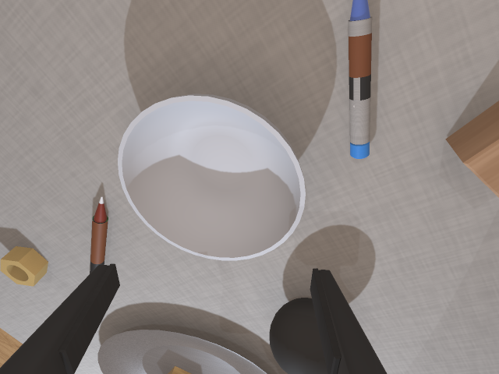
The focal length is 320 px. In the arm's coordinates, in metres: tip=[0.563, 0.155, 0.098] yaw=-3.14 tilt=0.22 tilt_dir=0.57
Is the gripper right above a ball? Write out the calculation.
Ball: at (297, 338)
Where the gripper would land: (261, 149)
Offset right in the picture ~ 0.043 m
Offset up in the picture ~ -0.138 m
Picture right, in the arm's axes = (cos(yaw), sin(yaw)) = (cos(-3.14), sin(-3.14)) = (-1.000, -0.002)
Picture up, in the arm's axes = (-sin(yaw), cos(yaw)) = (0.002, -1.000)
Move = offset right * picture right + offset up * picture up = 0.043 * (-1.000, -0.002) + (-0.138) * (0.002, -1.000) = (-0.043, 0.138) m
Goal = tip + move = (0.563, 0.155) + (-0.043, 0.138) = (0.520, 0.293) m
Length of the move = sqrt((-0.043)**2 + 0.138**2) = 0.145 m
Lined up (within 0.02 m)? 0.145 >= 0.02, so no
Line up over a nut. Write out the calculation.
Nut: at (25, 262)
Where the gripper would land: (261, 149)
Offset right in the picture ~ -0.245 m
Offset up in the picture ~ -0.155 m
Picture right, in the arm's axes = (cos(yaw), sin(yaw)) = (cos(-3.14), sin(-3.14)) = (-1.000, -0.002)
Picture up, in the arm's axes = (-sin(yaw), cos(yaw)) = (0.002, -1.000)
Move = offset right * picture right + offset up * picture up = -0.245 * (-1.000, -0.002) + (-0.155) * (0.002, -1.000) = (0.245, 0.155) m
Goal = tip + move = (0.563, 0.155) + (0.245, 0.155) = (0.808, 0.310) m
Length of the move = sqrt(0.245**2 + 0.155**2) = 0.290 m
Lined up to begin with (within 0.02 m)? 0.290 >= 0.02, so no
